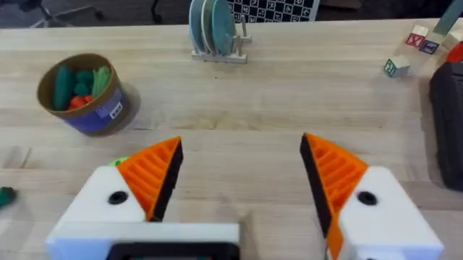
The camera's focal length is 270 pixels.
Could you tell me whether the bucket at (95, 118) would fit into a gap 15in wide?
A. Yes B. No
A
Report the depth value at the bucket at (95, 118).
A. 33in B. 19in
B
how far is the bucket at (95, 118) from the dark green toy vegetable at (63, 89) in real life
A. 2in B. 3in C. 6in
B
